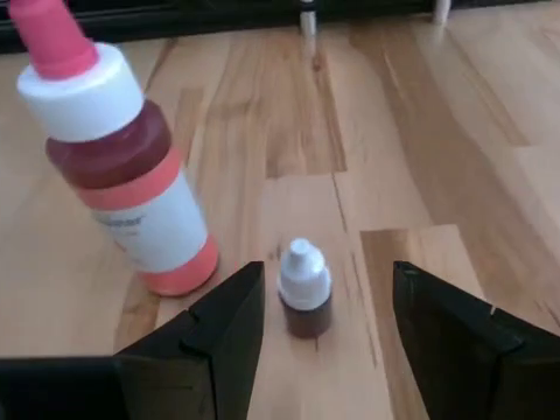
What's the straight distance from the tiny food coloring bottle at (305,292) over to the larger pink bottle at (116,175)? (in centimeters) Leave out the unit.
Answer: 6.4
Which lies at a shorter distance from the camera: the spot at (372,195) or the larger pink bottle at (116,175)?
Answer: larger pink bottle at (116,175)
is the spot at (166,142) behind the spot at (470,34) depth-wise
Reply YES or NO.
Answer: NO.
Compare the tiny food coloring bottle at (305,292) with the spot at (60,218): which one is closer to the camera?
Answer: tiny food coloring bottle at (305,292)
Which is closest to the camera between the spot at (408,26) and the spot at (114,302)?
Answer: spot at (114,302)
